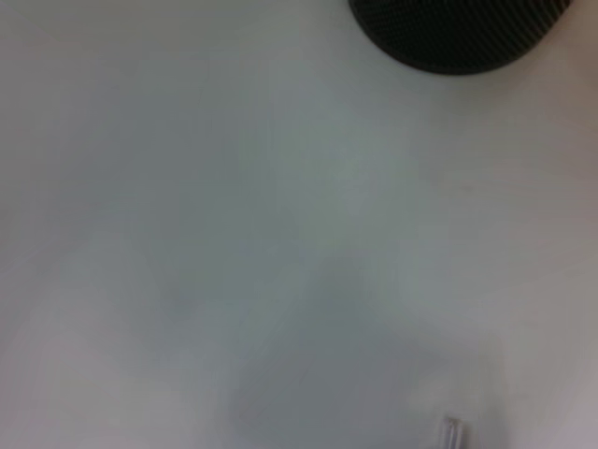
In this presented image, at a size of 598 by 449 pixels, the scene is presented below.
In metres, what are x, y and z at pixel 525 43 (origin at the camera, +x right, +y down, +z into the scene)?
(0.074, -0.061, 0.192)

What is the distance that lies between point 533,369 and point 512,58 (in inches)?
4.11

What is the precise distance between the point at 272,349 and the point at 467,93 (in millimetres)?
111

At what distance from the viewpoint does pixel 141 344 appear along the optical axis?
0.631 feet

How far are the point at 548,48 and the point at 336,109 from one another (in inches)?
3.00

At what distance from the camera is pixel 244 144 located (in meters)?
0.199

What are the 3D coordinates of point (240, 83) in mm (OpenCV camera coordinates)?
(-23, -51, 202)

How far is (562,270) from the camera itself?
0.189m

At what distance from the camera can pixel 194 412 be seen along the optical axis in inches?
7.42

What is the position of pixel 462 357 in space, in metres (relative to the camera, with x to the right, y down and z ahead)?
(0.052, 0.043, 0.187)

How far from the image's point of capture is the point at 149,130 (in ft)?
0.662

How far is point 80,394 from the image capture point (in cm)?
19.1

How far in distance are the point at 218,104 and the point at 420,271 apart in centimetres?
9.2

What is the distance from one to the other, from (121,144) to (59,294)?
0.056m

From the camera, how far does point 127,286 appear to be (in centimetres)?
19.5

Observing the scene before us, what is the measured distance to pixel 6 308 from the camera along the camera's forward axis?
7.73 inches

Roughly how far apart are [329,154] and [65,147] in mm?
93

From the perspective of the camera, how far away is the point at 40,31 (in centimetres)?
20.9
